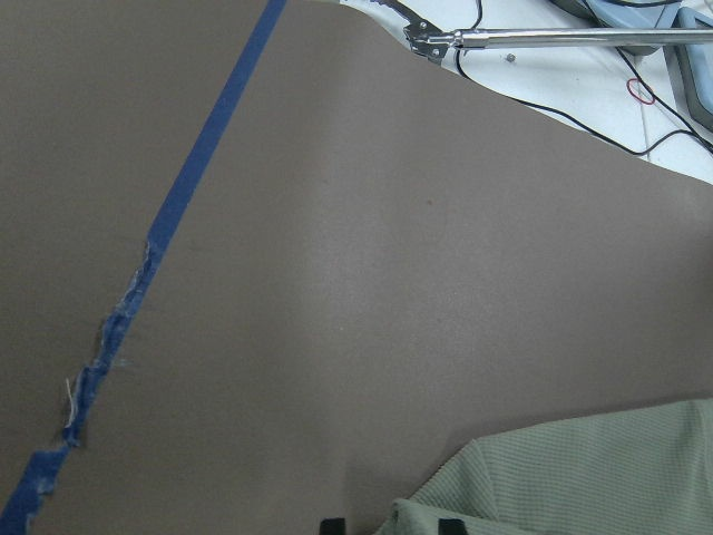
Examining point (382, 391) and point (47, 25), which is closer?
point (382, 391)

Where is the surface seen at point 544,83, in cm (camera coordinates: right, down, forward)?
(20.9, -21.0, 57.9)

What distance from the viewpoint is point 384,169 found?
0.288m

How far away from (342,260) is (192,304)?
74 millimetres

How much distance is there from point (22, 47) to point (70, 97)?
0.119 feet

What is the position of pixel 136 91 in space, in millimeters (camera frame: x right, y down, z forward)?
(-109, -88, 256)

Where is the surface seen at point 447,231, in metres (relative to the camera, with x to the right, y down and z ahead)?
(0.049, -0.021, 0.283)

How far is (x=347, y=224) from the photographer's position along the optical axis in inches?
10.34

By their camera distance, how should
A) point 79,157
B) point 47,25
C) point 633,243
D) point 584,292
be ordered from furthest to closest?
point 633,243, point 584,292, point 47,25, point 79,157

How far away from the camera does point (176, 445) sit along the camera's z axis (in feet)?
0.622

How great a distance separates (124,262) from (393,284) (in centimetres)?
12.2

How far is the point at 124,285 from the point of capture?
21.1 cm

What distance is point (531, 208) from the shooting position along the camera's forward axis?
315mm

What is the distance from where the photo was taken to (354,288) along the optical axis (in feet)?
0.811

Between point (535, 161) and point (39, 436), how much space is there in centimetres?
30.4

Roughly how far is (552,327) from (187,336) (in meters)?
0.185

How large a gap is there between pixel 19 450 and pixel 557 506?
0.706 feet

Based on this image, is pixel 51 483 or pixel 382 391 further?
pixel 382 391

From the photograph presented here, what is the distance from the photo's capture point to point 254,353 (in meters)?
0.216

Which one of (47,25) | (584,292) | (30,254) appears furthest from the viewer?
(584,292)

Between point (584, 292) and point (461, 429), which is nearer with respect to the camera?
point (461, 429)

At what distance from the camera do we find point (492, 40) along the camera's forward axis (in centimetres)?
51.5

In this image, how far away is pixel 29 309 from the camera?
19.5cm
